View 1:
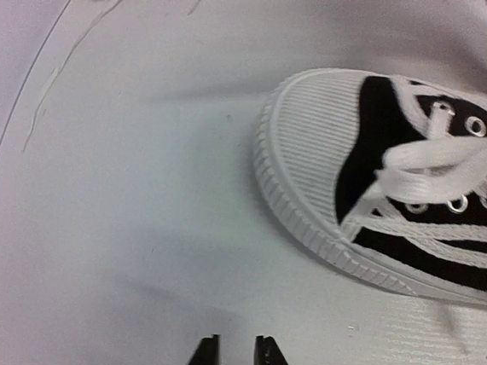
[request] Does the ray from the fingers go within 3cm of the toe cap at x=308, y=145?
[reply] No.
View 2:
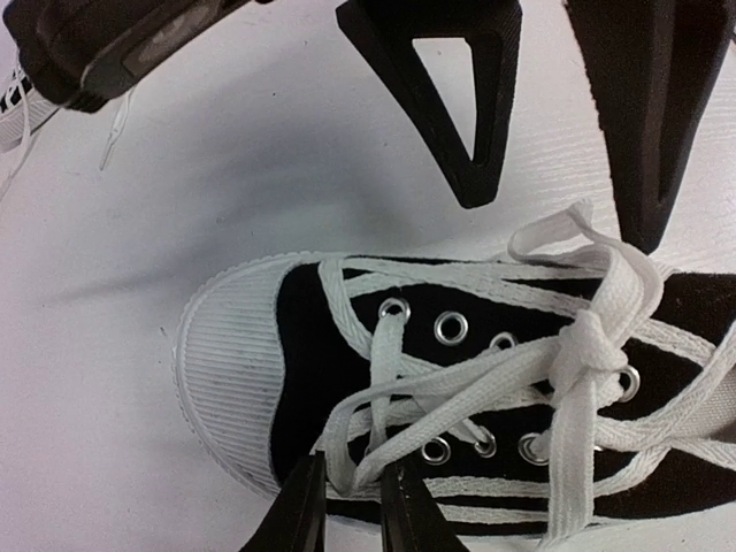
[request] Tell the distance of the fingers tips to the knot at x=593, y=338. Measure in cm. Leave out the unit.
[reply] 6.6
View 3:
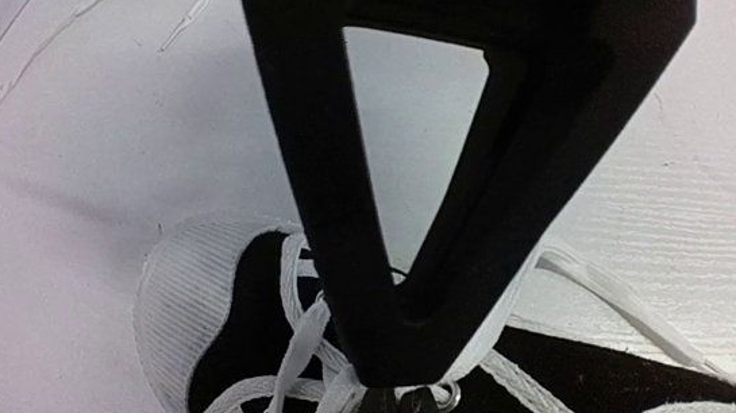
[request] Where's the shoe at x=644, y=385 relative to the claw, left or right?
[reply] right
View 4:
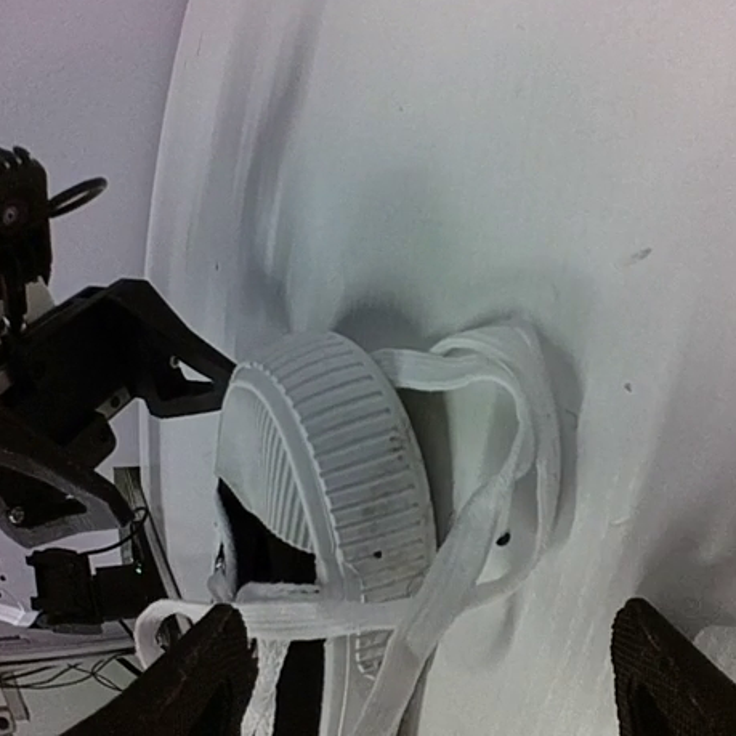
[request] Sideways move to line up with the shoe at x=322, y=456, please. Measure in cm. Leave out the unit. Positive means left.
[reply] +2.7
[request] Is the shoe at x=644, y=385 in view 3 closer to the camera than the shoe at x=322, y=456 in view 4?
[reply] Yes.
